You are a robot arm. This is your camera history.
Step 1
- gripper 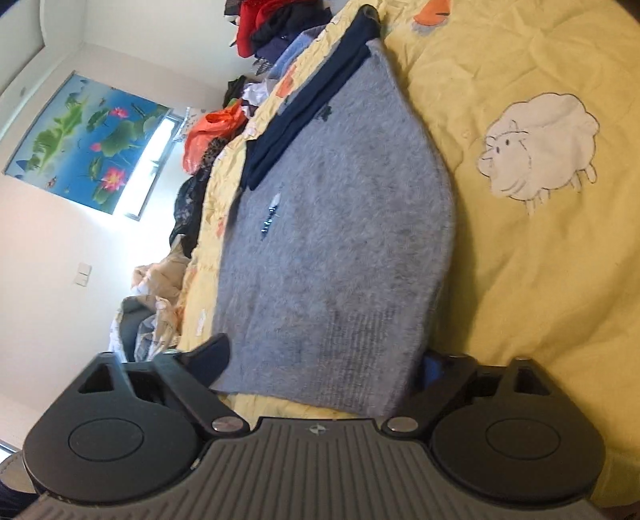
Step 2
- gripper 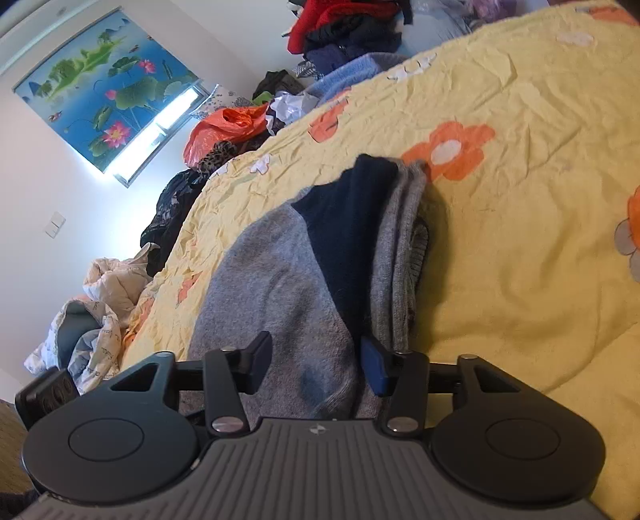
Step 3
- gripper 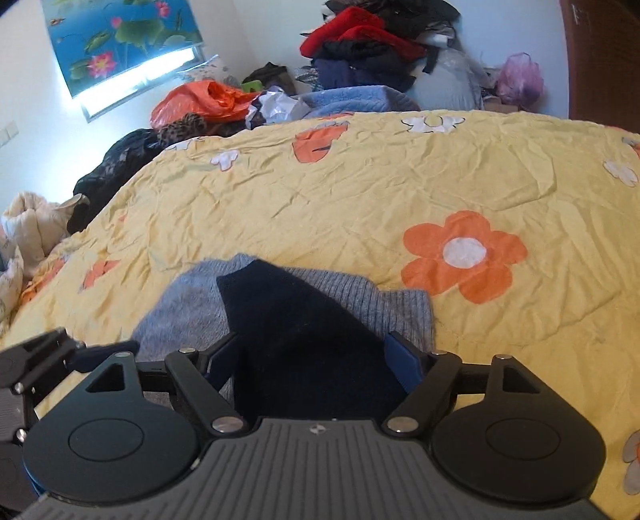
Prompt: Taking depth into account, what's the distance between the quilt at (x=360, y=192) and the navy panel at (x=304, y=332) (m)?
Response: 0.193 m

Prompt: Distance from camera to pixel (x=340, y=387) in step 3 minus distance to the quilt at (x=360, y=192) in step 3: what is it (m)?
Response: -0.185 m

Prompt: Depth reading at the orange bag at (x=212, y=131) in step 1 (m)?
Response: 1.126 m

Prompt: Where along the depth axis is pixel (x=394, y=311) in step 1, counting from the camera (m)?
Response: 0.156 m

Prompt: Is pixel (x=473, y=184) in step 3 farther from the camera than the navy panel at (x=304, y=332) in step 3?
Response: yes

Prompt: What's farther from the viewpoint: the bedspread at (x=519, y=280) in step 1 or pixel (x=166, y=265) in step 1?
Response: pixel (x=166, y=265) in step 1

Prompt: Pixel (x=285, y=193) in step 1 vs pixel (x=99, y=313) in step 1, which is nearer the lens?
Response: pixel (x=285, y=193) in step 1

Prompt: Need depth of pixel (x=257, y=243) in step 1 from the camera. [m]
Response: 0.396 m

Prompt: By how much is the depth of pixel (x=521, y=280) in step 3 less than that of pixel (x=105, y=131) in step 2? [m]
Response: 1.518 m

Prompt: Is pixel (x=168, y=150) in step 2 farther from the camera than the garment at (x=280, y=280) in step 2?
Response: yes

